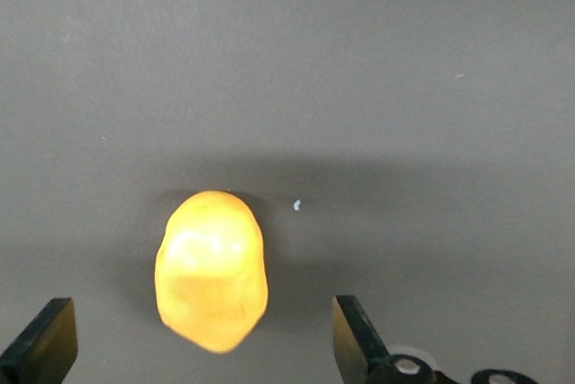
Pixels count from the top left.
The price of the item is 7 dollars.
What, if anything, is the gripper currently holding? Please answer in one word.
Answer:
Nothing
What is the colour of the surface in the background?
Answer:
Grey
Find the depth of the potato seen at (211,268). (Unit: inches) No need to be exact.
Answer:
~9 in
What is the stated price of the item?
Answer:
The stated price of the item is 7 dollars.
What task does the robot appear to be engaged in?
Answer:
Reaching for an object
